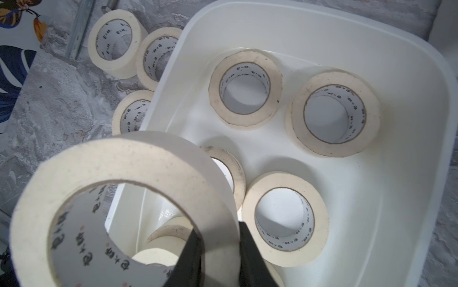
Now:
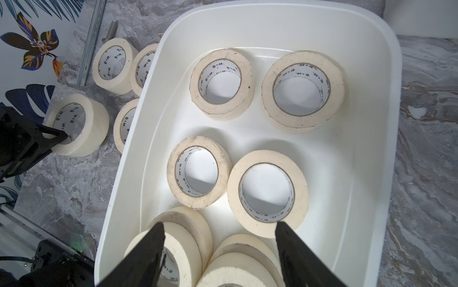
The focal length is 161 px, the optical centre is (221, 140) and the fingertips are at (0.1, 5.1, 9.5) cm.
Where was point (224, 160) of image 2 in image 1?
[241, 177]
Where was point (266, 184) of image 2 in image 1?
[280, 206]
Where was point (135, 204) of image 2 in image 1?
[135, 215]
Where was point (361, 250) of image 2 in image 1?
out of view
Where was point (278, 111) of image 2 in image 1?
[307, 134]
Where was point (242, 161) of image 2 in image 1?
[261, 182]
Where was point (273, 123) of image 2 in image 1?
[298, 144]
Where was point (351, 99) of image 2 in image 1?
[385, 134]
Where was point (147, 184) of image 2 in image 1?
[149, 194]
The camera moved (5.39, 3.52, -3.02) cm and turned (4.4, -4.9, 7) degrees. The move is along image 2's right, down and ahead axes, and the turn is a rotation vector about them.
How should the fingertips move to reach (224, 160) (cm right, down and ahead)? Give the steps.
In image 1: (241, 177)
Lens distortion: small
Corrected for the turn = (241, 177) rotated by (-4.4, 4.9, -7) degrees = (261, 187)
Disparity in x = 261 - 224 = 37 px
Pixels from centre = 261 - 221 = 40 px
Depth = (focal length * move right - pixels from centre * move ahead) / disparity = (161 * 5.39 - 40 * (-3.02)) / 37 = (867.79 - (-120.8)) / 37 = 988.59 / 37 = 26.7 cm
Right of the camera: about 0.4 cm
Down from the camera: about 3.0 cm
From the fingertips = (right, down, depth) - fingertips = (0.4, 3.0, 26.7) - (0.1, 5.1, 9.5) = (0.3, -2.1, 17.2) cm
Between the fingers? no
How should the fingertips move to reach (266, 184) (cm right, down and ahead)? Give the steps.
In image 1: (280, 206)
Lens distortion: small
Corrected for the turn = (280, 206) rotated by (-4.4, 4.9, -7) degrees = (308, 215)
Disparity in x = 308 - 266 = 42 px
Pixels from centre = 308 - 221 = 87 px
Depth = (focal length * move right - pixels from centre * move ahead) / disparity = (161 * 5.39 - 87 * (-3.02)) / 42 = (867.79 - (-262.74)) / 42 = 1130.53 / 42 = 26.9 cm
Right of the camera: about 7.6 cm
Down from the camera: about 6.9 cm
From the fingertips = (right, down, depth) - fingertips = (7.6, 6.9, 26.9) - (0.1, 5.1, 9.5) = (7.5, 1.8, 17.4) cm
Between the fingers? no
